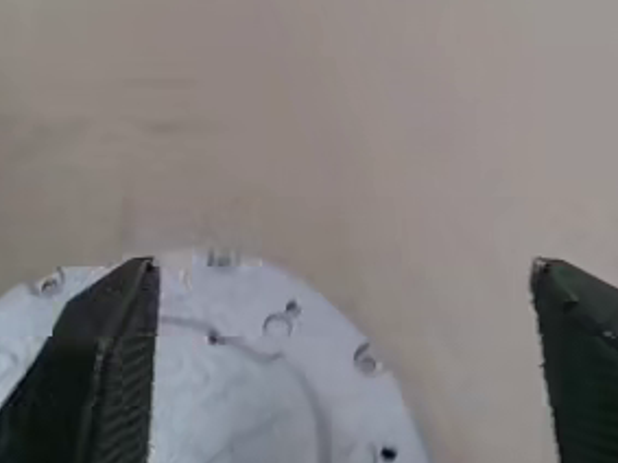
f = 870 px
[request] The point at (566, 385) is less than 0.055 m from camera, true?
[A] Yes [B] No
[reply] [B]
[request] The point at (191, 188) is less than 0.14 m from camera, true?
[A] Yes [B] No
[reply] [B]
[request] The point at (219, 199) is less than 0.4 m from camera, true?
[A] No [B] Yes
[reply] [B]
